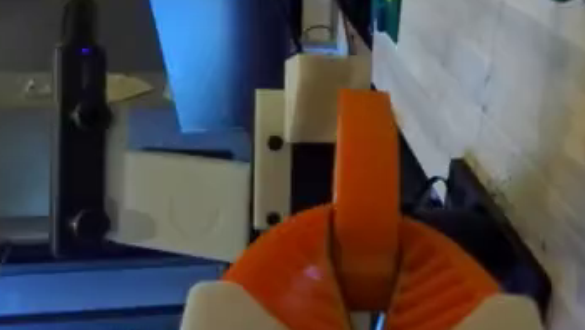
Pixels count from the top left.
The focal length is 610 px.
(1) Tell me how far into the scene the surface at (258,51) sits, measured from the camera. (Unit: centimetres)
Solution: About 185.3 cm.
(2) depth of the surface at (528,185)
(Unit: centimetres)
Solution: I'd say 42.7 cm.
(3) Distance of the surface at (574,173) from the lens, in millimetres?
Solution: It's 365 mm away.
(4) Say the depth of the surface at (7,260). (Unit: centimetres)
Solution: Around 352.0 cm.
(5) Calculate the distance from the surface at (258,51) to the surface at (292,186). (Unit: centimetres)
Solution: Just about 157.7 cm.
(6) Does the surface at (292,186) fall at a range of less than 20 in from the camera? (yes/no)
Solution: Yes.
